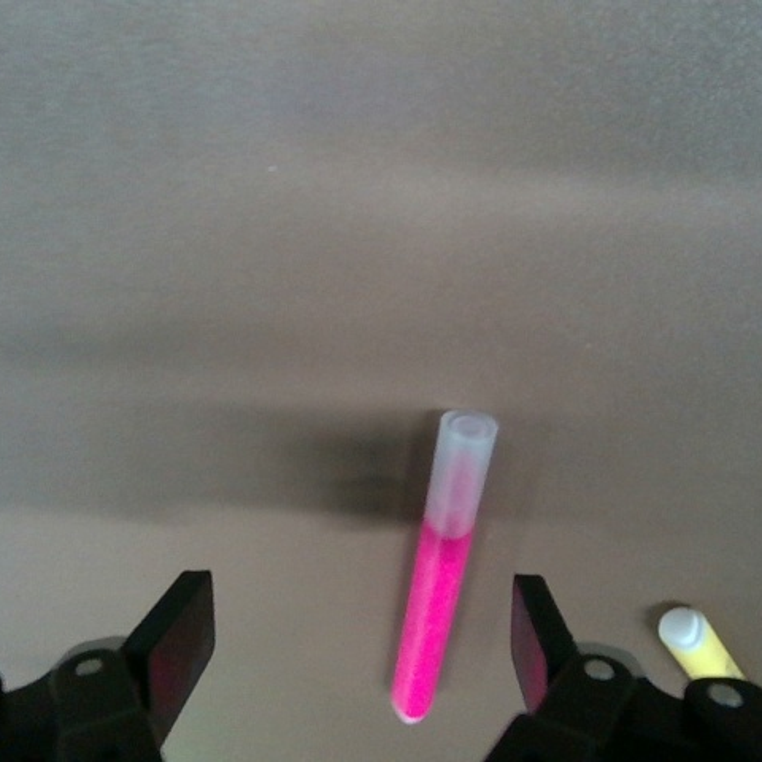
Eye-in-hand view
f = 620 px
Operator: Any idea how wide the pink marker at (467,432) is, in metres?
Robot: 0.016
